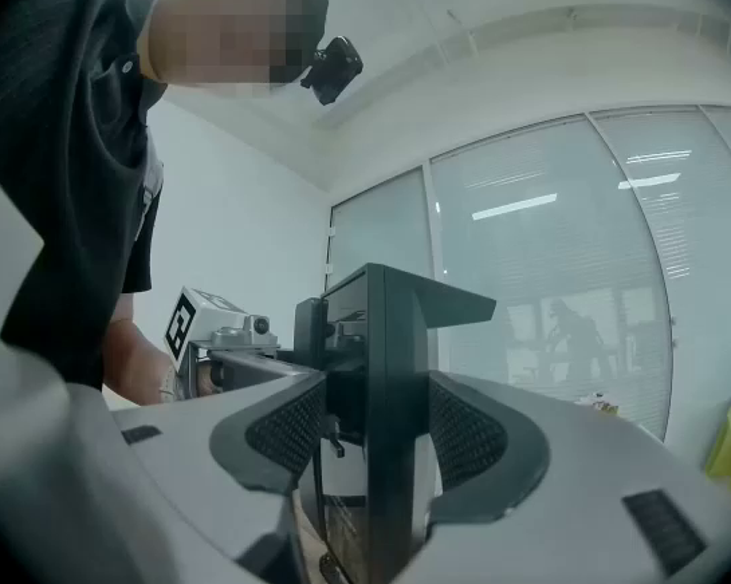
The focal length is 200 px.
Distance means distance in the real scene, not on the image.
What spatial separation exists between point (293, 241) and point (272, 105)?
4.929ft

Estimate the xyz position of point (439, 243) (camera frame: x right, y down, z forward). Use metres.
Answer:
(0.417, -0.272, 1.075)

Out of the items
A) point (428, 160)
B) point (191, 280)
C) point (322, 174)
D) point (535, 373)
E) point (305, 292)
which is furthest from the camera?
point (322, 174)

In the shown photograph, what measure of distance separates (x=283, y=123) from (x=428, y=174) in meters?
1.53

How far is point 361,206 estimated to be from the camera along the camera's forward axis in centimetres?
154.5

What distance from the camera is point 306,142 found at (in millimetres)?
1688

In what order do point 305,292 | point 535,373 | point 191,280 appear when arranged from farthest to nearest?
point 305,292 → point 191,280 → point 535,373

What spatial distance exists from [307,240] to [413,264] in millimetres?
890

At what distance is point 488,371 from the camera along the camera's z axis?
0.83 meters

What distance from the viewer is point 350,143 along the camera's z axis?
5.887ft

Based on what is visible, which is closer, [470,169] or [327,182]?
[470,169]

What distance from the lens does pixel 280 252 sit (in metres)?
1.40

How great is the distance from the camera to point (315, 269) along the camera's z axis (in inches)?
62.18

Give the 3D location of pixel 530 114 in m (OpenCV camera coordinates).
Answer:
(1.005, -1.057, 0.730)

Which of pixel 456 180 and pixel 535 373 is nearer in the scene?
pixel 535 373

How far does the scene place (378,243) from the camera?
136.8 centimetres

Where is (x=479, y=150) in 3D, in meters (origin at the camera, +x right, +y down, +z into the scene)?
(0.701, -0.858, 0.960)

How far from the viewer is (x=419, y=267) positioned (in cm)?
114.6

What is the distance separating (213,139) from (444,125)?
1.72 metres

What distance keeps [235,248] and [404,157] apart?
136.6cm

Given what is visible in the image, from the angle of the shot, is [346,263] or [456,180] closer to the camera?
[456,180]

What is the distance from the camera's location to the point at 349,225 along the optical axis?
159.8 cm

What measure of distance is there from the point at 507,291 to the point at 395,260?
2.215 feet
